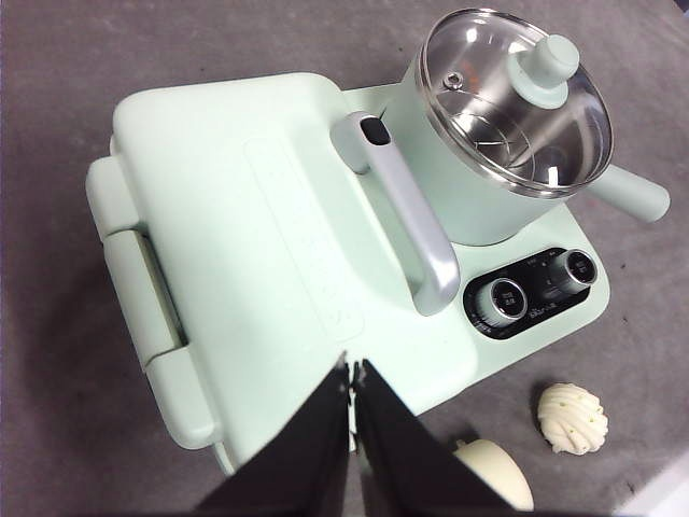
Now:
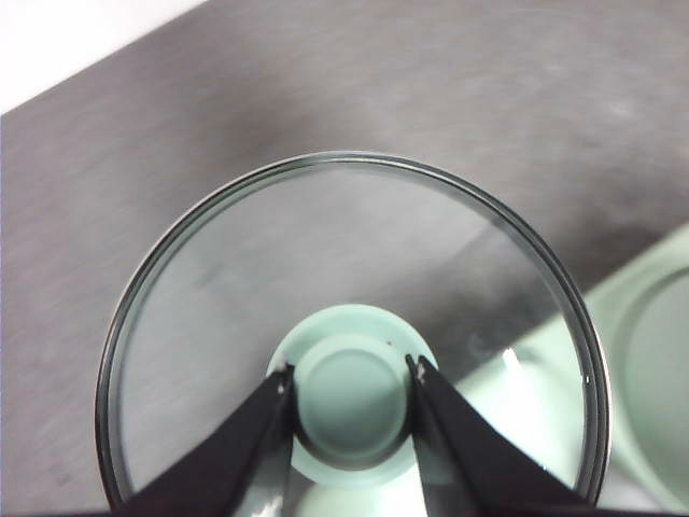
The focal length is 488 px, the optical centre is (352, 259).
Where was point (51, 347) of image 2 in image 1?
out of view
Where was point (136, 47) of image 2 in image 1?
out of view
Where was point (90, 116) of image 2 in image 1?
out of view
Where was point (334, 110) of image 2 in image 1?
out of view
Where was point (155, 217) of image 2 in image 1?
out of view
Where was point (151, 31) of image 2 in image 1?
out of view
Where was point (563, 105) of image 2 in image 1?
[385, 21]
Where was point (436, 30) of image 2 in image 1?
out of view
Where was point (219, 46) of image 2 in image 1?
out of view
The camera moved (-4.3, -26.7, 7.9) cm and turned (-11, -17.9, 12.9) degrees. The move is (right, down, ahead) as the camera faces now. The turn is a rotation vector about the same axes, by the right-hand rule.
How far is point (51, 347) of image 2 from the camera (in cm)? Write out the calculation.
Same point in image 1: out of view, so can't triangulate
Depth ≈ 35.4 cm
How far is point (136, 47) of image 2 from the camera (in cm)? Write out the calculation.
Same point in image 1: out of view, so can't triangulate
Depth ≈ 41.9 cm
